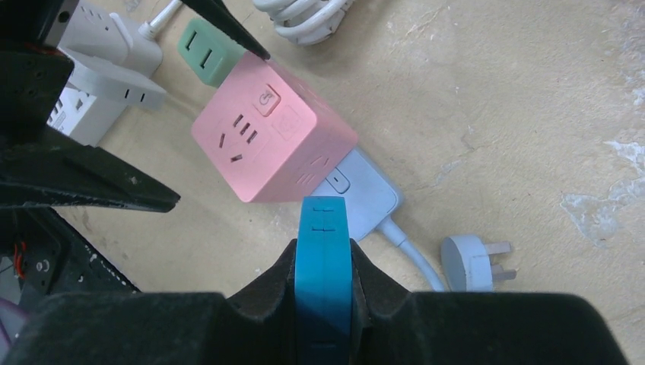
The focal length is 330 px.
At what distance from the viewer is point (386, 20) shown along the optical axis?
228 millimetres

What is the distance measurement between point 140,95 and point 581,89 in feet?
0.965

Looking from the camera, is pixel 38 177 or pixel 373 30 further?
pixel 373 30

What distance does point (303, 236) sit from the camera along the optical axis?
10.4 cm

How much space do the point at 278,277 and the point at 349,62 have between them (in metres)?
0.188

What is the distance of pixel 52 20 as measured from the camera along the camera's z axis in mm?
150

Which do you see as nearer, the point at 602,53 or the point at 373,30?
the point at 602,53

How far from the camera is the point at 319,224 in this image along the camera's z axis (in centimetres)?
11.1

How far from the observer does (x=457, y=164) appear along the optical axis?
21.0cm

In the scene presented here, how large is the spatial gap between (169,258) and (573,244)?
31.5 cm

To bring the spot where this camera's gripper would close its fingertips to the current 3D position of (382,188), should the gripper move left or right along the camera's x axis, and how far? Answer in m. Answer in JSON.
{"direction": "right", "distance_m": 0.035}

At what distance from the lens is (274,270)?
0.101 metres

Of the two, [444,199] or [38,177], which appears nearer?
[38,177]

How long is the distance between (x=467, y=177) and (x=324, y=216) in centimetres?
12.8

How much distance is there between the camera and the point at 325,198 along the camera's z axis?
0.128m

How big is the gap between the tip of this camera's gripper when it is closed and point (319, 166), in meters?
0.057

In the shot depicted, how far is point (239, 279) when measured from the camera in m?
0.276

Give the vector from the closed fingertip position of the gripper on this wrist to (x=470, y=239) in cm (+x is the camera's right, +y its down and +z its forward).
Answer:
(8.1, 0.3, 3.6)

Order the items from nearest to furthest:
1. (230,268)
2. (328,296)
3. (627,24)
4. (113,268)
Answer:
1. (328,296)
2. (627,24)
3. (230,268)
4. (113,268)

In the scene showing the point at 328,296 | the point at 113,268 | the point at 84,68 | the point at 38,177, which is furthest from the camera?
the point at 113,268

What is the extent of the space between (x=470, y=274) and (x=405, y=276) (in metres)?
0.054

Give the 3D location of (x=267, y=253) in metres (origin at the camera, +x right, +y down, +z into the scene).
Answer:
(-0.049, 0.053, 0.266)

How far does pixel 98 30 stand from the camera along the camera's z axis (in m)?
0.258

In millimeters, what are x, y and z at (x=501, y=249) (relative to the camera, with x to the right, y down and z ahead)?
(103, 37, 196)

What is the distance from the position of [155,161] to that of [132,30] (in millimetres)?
119

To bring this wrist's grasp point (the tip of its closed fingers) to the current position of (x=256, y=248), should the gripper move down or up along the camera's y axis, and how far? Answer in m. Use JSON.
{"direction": "down", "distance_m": 0.024}

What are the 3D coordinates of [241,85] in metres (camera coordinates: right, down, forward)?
(-0.045, -0.052, 0.170)
